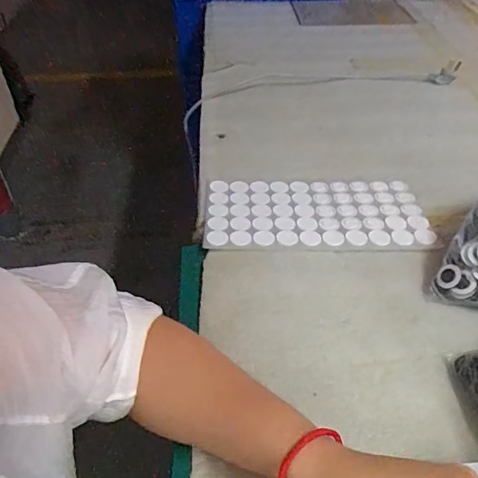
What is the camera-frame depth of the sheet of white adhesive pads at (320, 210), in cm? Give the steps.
Edge pixels: (206, 216), (425, 216)
True span across the view: about 29.4 cm
Apparent span = 425 - 206 = 219 px
Focal length: about 440 px
Distance = focal length * true span / apparent span = 440 * 29.4 / 219 = 59.1 cm
